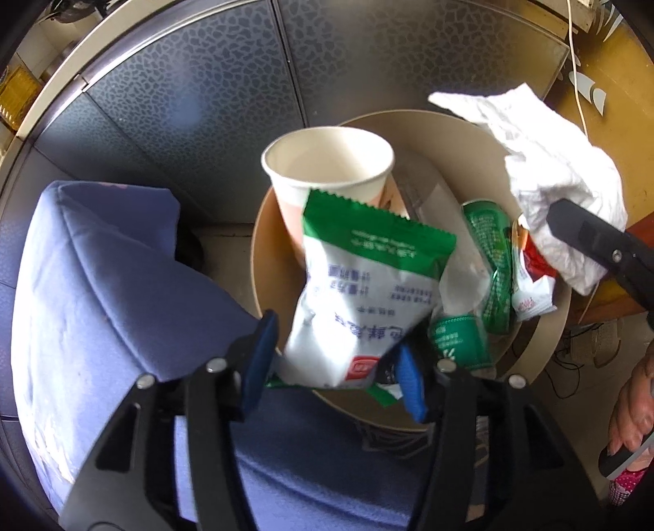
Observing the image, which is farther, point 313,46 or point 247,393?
point 313,46

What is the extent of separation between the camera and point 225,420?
0.182 ft

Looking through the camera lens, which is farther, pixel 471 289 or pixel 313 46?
pixel 313 46

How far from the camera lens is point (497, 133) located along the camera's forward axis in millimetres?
76

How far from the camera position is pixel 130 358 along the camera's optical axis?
0.085 metres

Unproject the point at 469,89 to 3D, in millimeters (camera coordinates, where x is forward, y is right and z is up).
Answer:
(247, 189, 232)

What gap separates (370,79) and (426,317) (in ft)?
1.024

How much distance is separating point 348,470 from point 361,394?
0.164 ft

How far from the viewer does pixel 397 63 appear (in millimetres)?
236

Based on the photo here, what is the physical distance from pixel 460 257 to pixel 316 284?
85mm

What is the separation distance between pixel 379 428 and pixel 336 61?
367mm

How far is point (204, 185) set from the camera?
553mm

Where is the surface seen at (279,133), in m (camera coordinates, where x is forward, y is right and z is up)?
(0.386, -0.088, 0.214)

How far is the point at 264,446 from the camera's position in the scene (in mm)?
80

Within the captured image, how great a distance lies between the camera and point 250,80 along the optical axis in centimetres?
27.3

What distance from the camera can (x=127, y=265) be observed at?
13.6 centimetres

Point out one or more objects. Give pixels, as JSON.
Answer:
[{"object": "round beige trash bin", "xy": [560, 311]}, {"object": "blue cushion", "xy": [102, 286]}, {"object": "paper cup", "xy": [327, 163]}, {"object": "tissue", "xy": [544, 163]}]

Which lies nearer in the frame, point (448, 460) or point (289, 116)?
point (448, 460)
